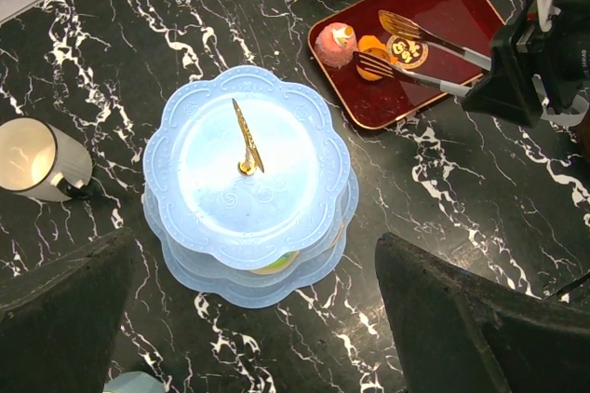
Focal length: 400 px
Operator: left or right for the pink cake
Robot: right
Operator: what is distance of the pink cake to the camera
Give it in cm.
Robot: 51.6cm
